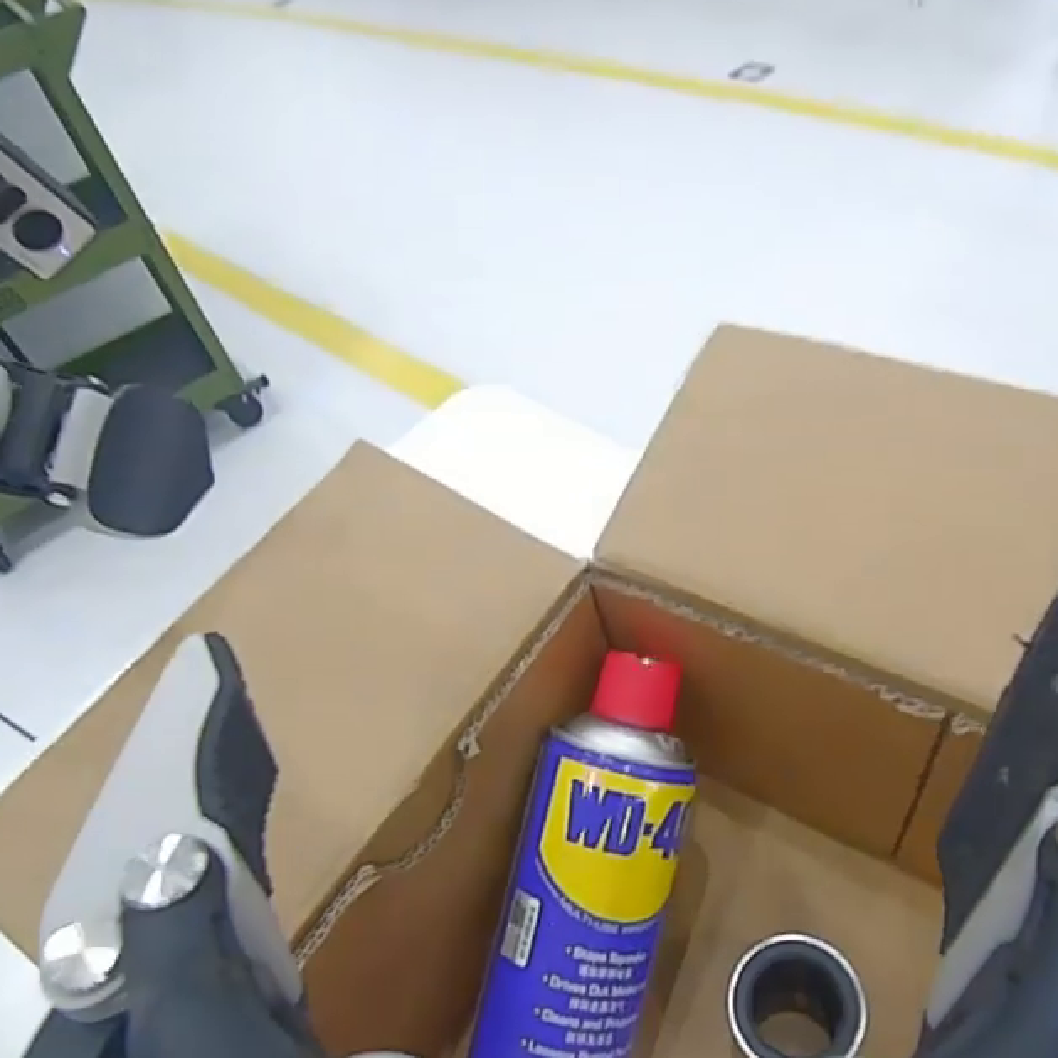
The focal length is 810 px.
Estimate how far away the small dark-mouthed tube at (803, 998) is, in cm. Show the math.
Physical span ≈ 5.3 cm
Endpoints: (728, 1020), (861, 982)
Span in the image = √((861 - 728)² + (1020 - 982)²) = 138 px
Distance from the camera = focal length · physical span / span in the image = 810 · 5.3 / 138 = 31.1 cm
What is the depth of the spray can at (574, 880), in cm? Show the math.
Physical span ≈ 6.3 cm
Endpoints: (512, 866), (668, 902)
Span in the image = √((668 - 512)² + (902 - 866)²) = 160 px
Distance from the camera = focal length · physical span / span in the image = 810 · 6.3 / 160 = 31.9 cm
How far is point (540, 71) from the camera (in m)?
2.488
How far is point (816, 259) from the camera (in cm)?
173.5
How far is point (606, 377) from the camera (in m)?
1.565
